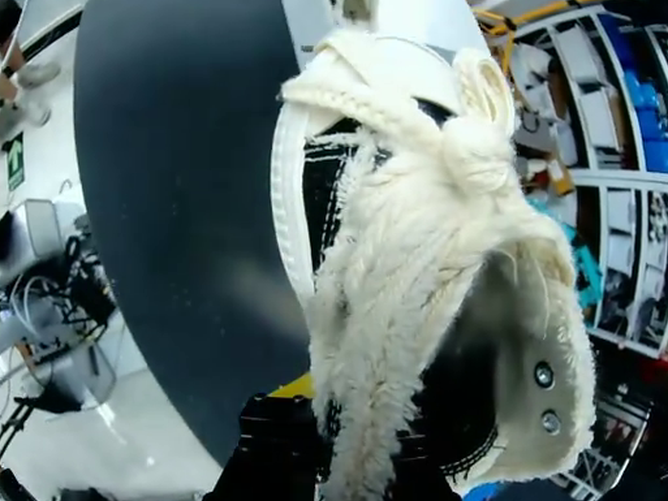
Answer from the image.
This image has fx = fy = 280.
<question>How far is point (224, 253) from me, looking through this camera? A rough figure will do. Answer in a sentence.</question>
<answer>It's about 36 cm away.</answer>
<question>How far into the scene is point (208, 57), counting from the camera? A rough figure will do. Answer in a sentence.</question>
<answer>The depth is 31 cm.</answer>
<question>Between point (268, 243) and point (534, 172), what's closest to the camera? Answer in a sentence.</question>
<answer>That would be point (268, 243).</answer>
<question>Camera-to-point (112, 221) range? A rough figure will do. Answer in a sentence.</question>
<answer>I'd estimate 29 cm.</answer>
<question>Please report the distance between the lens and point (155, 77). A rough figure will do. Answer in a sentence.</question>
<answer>Point (155, 77) sits about 29 cm away.</answer>
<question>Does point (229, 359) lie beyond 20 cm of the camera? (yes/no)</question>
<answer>yes</answer>
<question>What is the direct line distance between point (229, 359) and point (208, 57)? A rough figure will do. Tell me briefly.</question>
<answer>46 cm or so.</answer>
